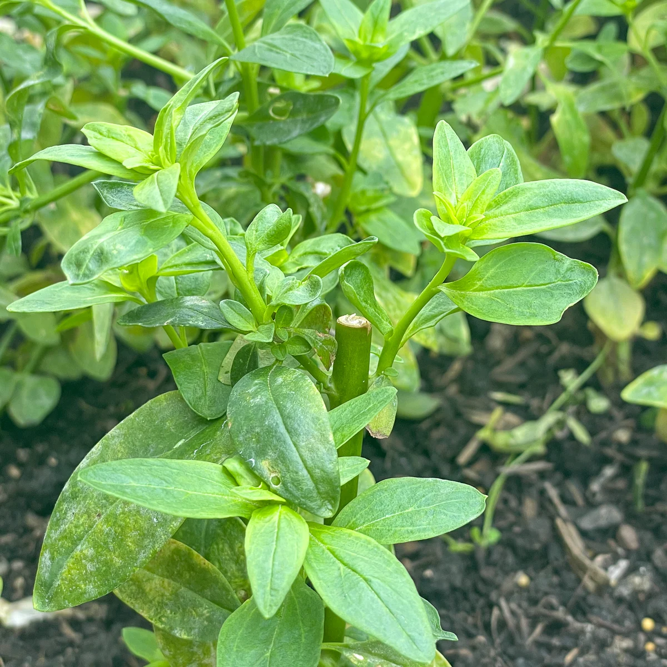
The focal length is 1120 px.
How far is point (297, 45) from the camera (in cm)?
36.9
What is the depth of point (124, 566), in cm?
31.3
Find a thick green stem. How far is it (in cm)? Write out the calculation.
Location: (346, 392)
Endpoints: (332, 640), (356, 314)
Size in pixels = √((356 - 332)² + (640 - 314)²) = 327 px
Physical size ≈ 9.5 cm
Depth = focal length × physical size / size in pixels = 1120 × 9.5 / 327 = 32.5 cm
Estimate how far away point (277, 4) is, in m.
0.40
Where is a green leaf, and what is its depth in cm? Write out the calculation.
Location: (110, 517)
Endpoints: (46, 610), (184, 401)
Size in pixels = √((184 - 46)² + (610 - 401)²) = 250 px
Physical size ≈ 7.1 cm
Depth = focal length × physical size / size in pixels = 1120 × 7.1 / 250 = 31.8 cm
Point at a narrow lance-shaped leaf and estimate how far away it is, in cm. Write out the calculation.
Location: (170, 486)
Endpoints: (81, 471), (257, 506)
Size in pixels = √((257 - 81)² + (506 - 471)²) = 179 px
Physical size ≈ 4.4 cm
Depth = focal length × physical size / size in pixels = 1120 × 4.4 / 179 = 27.5 cm
